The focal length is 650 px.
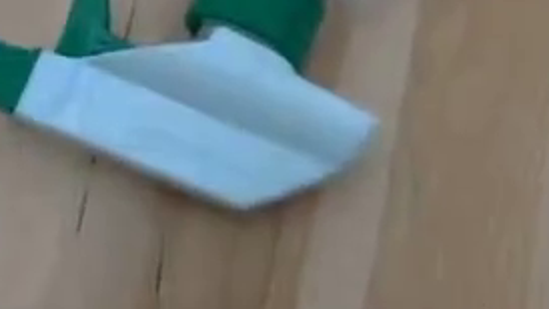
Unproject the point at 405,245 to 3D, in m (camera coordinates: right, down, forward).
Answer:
(0.037, 0.026, 0.181)

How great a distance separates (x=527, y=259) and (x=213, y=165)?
0.094m

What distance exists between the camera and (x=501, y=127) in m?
0.193

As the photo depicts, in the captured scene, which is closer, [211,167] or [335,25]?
[211,167]

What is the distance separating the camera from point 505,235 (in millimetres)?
185

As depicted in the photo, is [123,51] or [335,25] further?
[335,25]

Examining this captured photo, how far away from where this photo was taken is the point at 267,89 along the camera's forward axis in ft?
0.554

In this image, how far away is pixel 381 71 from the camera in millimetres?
193

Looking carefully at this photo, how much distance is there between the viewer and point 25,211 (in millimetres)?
173

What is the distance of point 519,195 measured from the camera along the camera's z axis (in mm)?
188

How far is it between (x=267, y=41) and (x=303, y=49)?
0.040 feet

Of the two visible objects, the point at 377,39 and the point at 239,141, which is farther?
the point at 377,39

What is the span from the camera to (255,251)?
0.177 meters

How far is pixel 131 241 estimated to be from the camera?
0.174 meters

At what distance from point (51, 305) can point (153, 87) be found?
2.46 inches

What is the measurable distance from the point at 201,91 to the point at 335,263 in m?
0.059

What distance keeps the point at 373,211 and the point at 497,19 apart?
0.072 meters

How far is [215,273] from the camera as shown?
174 millimetres

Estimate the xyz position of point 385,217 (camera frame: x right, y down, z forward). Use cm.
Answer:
(3.2, 1.8, 18.2)

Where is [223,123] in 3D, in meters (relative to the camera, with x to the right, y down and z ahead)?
(-0.013, -0.008, 0.170)

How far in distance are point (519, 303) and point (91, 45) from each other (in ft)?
0.453
